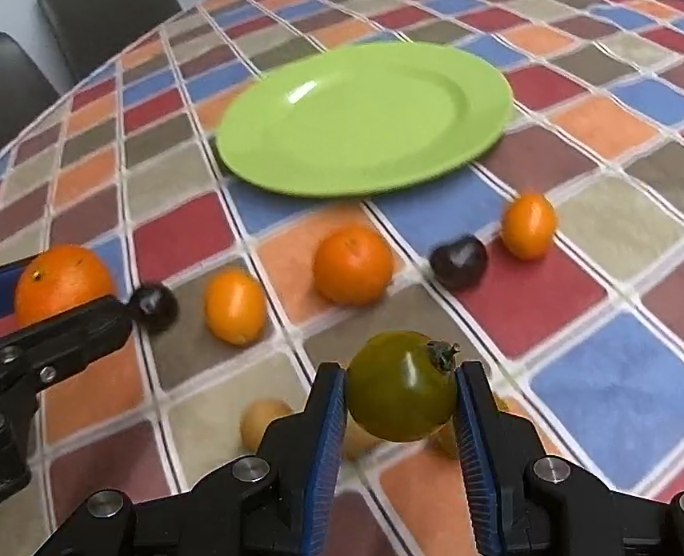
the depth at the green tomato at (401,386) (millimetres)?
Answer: 108
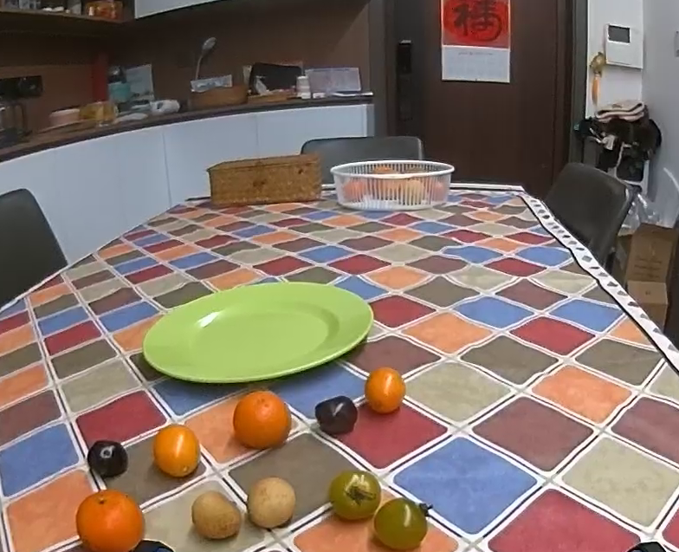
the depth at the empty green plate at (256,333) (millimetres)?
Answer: 525
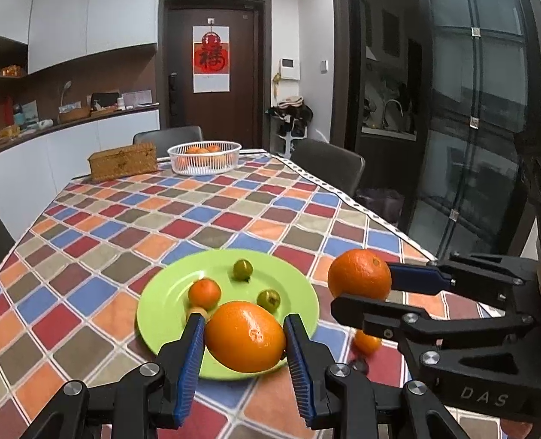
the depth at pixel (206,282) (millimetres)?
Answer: 306
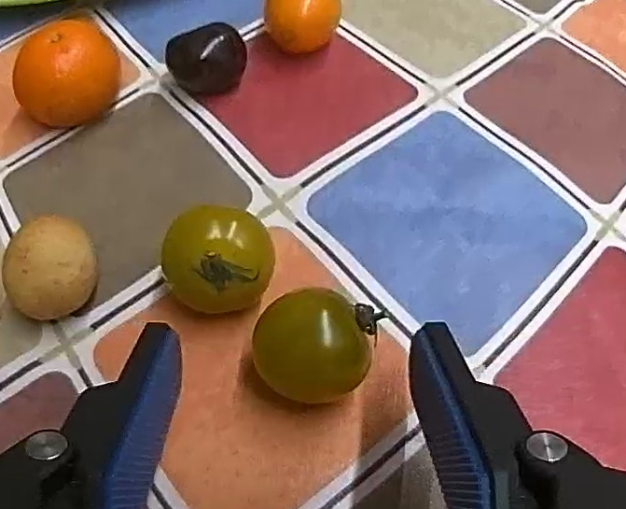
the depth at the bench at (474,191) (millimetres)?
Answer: 180
